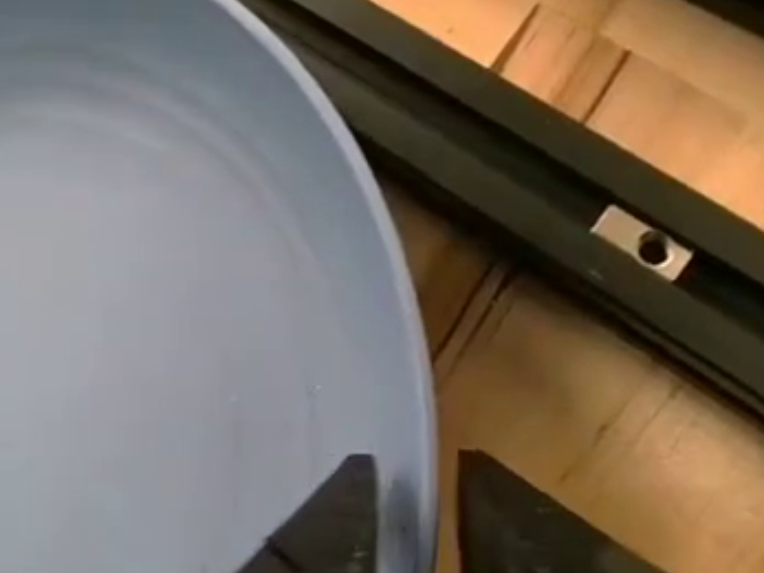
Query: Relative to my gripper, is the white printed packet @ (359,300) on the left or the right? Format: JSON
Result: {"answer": null}
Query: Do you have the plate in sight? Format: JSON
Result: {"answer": true}
